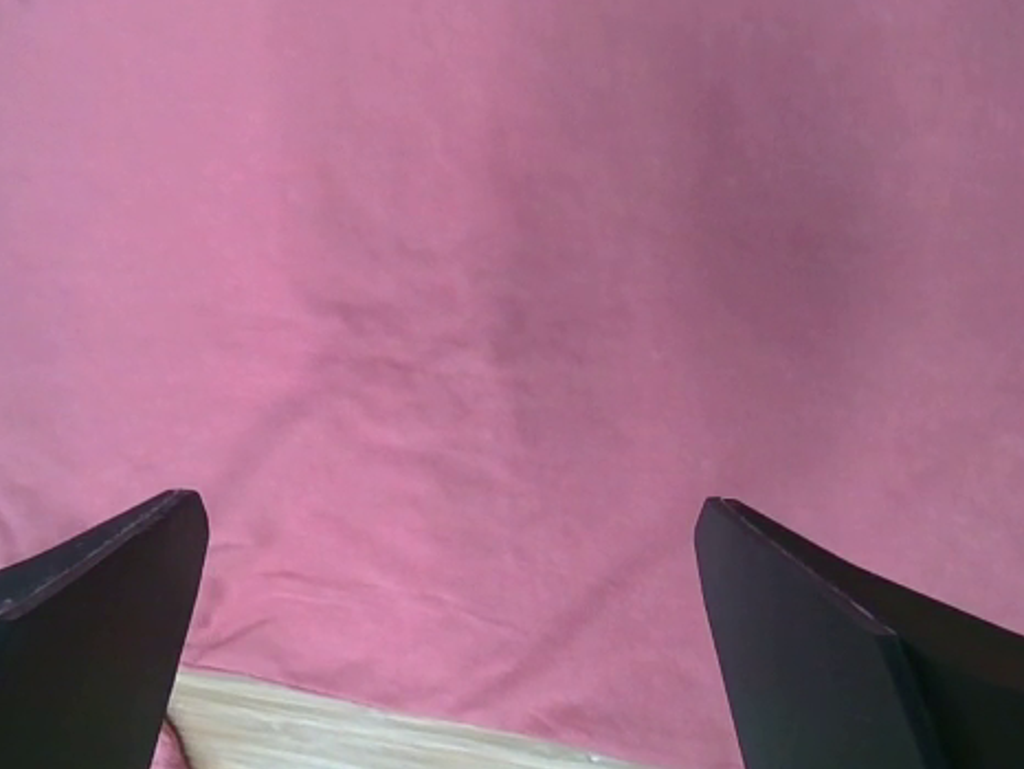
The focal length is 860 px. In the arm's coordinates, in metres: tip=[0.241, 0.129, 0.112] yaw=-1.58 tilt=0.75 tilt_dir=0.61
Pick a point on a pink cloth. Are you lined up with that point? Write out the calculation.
Pink cloth: at (464, 227)
Spot straight below the gripper: (623, 385)
Offset right in the image ≈ -0.047 m
Offset up in the image ≈ 0.040 m
Image right, in the arm's axes = (cos(yaw), sin(yaw)) = (cos(-1.58), sin(-1.58)) = (-0.009, -1.000)
Image up, in the arm's axes = (-sin(yaw), cos(yaw)) = (1.000, -0.009)
Move = offset right · image right + offset up · image up = -0.047 · (-0.009, -1.000) + 0.040 · (1.000, -0.009) = (0.040, 0.047) m
Goal = tip + move = (0.241, 0.129) + (0.040, 0.047) = (0.281, 0.176) m
Distance to move = √(0.040² + 0.047²) = 0.062 m
Lined up (within 0.02 m)? 0.062 ≥ 0.02, so no
